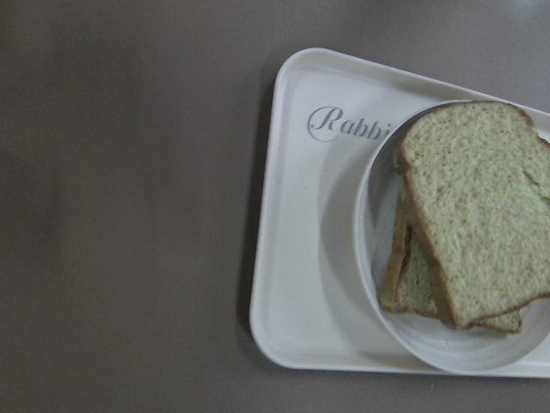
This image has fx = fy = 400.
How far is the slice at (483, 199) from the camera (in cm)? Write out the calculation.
True span ≈ 14.5 cm
Endpoints: (460, 103), (510, 310)
Apparent span = √((510 − 460)² + (310 − 103)²) = 213 px
Distance = focal length × true span ÷ apparent span = 400 × 14.5 ÷ 213 = 27.2 cm
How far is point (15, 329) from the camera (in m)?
0.227
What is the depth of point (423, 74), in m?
0.326
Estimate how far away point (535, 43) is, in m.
0.366
